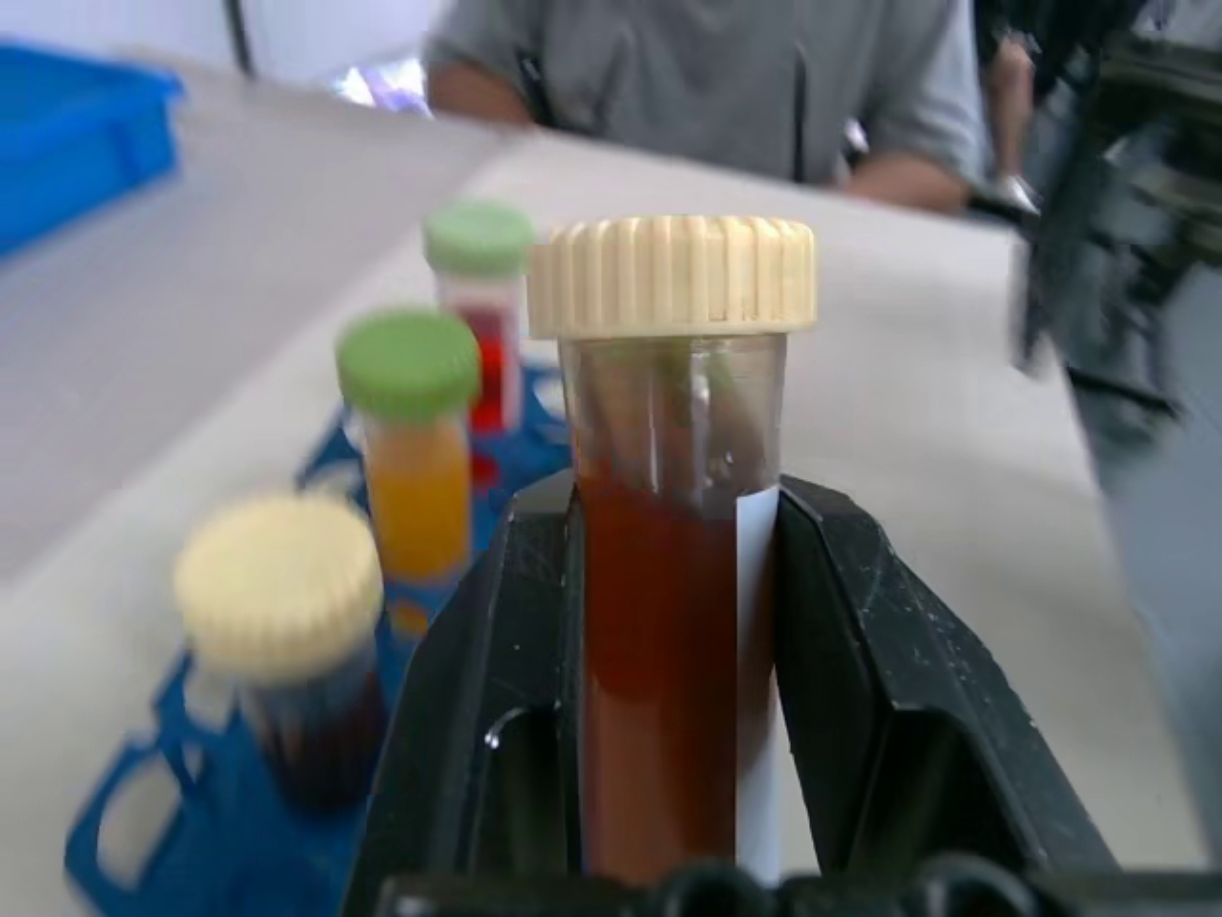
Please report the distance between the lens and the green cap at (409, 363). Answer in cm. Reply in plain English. Seen from the camera, the green cap at (409, 363) lies at a depth of 18 cm.
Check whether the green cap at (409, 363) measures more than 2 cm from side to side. yes
